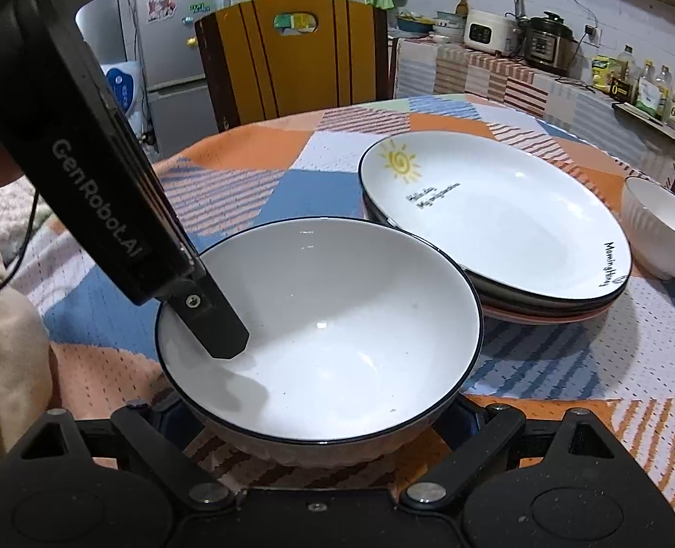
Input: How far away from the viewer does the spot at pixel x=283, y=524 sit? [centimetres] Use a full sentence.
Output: The range from the camera to the spot at pixel x=283, y=524 is 4.8 centimetres.
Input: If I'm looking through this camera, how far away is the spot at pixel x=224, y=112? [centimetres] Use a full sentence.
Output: The range from the camera to the spot at pixel x=224, y=112 is 60.7 centimetres.
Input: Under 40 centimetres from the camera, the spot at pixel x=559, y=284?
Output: yes
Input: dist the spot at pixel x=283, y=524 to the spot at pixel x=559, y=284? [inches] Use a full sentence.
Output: The real-world distance between the spot at pixel x=283, y=524 and the spot at pixel x=559, y=284 is approximately 8.5 inches.
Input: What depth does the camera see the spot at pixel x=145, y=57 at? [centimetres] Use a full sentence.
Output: The spot at pixel x=145, y=57 appears at a camera distance of 104.2 centimetres.
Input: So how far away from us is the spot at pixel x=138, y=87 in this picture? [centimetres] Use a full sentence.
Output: Seen from the camera, the spot at pixel x=138, y=87 lies at a depth of 131.0 centimetres.
